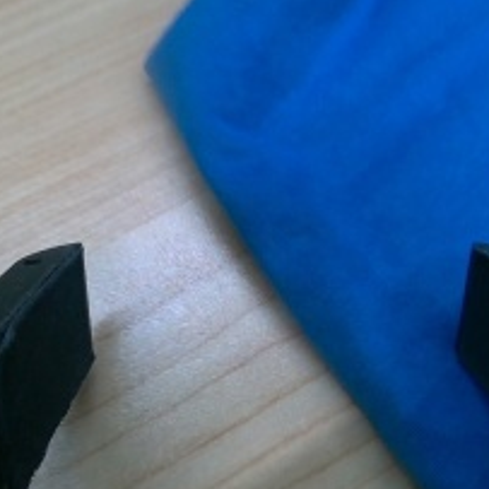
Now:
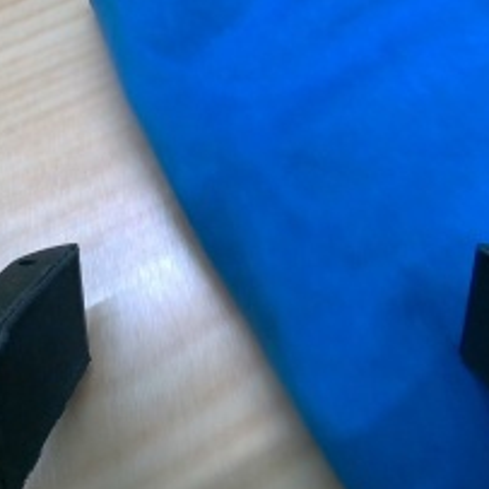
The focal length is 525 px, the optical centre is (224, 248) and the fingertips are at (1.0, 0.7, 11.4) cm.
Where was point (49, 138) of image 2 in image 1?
[47, 118]
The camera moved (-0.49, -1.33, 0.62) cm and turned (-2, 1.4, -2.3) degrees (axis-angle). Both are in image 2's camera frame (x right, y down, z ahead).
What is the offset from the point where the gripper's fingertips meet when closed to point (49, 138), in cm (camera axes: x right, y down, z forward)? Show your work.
Same point in image 1: (47, 118)
Lens distortion: small
Corrected for the turn = (47, 118) rotated by (2, -1.4, 2.3) degrees = (37, 90)
Parallax in y = 90 − 138 = -48 px
Pixels from centre = 90 − 248 = -158 px
Depth = (focal length × move down − pixels from centre × move ahead) ÷ parallax = (525 × (-1.33) − (-158) × 0.62) ÷ (-48) = (-698.25 − (-97.96)) ÷ (-48) = -600.29 ÷ (-48) = 12.5 cm
Right of the camera = (x − centre x) × depth ÷ focal length = (49 − 224) × 12.5 ÷ 525 = -4.2 cm
Down from the camera = (y − centre y) × depth ÷ focal length = (138 − 248) × 12.5 ÷ 525 = -2.6 cm
Offset = (right, down, depth) − fingertips = (-4.2, -2.6, 12.5) − (1.0, 0.7, 11.4) = (-5.2, -3.3, 1.1) cm
Between the fingers? no
